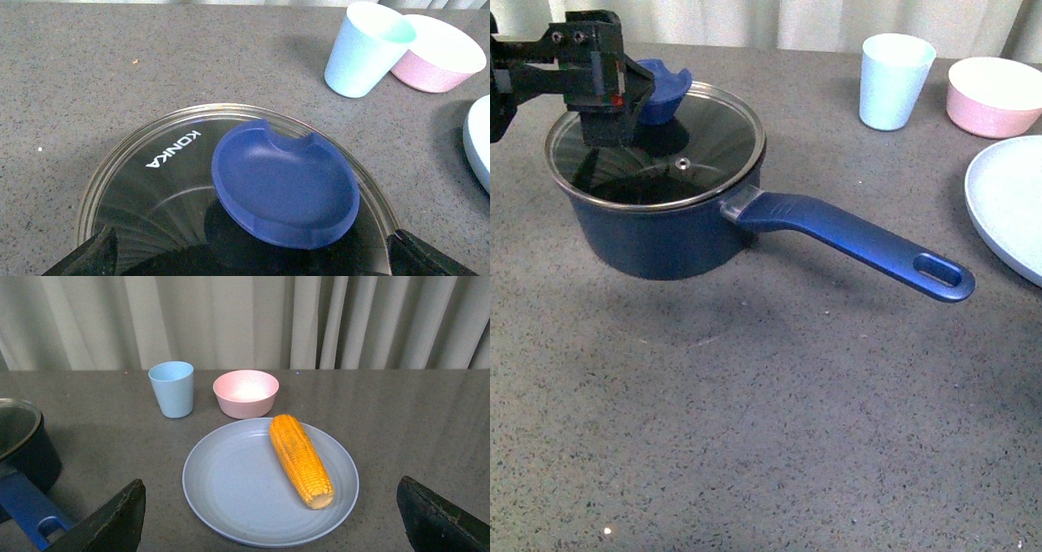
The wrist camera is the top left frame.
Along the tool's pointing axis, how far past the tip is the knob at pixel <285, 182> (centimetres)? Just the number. 3.9
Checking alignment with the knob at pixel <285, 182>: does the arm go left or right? right
